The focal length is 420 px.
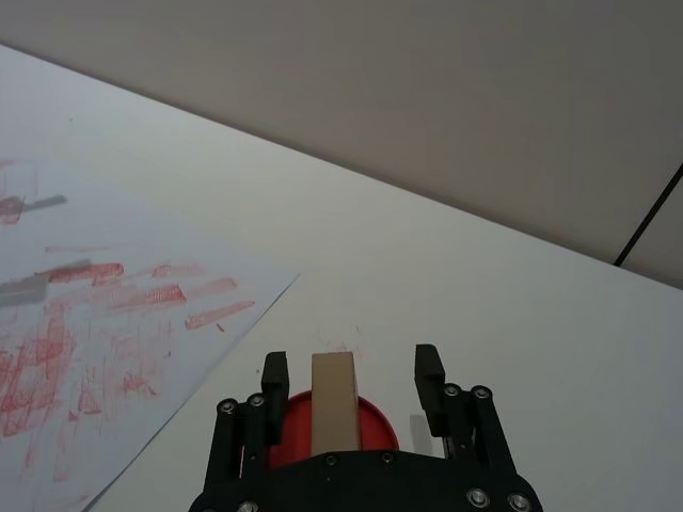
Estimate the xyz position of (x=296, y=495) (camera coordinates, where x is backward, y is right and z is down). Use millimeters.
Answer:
(-101, -10, 58)

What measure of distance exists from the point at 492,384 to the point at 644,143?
187mm

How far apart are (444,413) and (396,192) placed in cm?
25.9

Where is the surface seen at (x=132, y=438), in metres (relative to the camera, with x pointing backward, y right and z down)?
(-0.194, -0.096, 0.085)

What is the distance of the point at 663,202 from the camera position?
28.3 centimetres

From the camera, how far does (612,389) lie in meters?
0.242

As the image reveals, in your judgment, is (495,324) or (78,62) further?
(78,62)

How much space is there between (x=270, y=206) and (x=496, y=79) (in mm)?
196

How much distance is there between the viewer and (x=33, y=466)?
181 mm

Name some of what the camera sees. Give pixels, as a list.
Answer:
- stamp (332,400)

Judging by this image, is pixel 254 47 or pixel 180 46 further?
pixel 180 46

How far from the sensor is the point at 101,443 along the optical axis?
191 millimetres

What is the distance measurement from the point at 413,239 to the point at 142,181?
23.2cm

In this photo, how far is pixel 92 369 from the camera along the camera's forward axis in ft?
0.719

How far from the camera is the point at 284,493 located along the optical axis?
0.102 meters

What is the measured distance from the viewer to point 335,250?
314 millimetres

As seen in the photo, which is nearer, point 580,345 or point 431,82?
point 580,345

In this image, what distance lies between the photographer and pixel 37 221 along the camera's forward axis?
30.5 centimetres
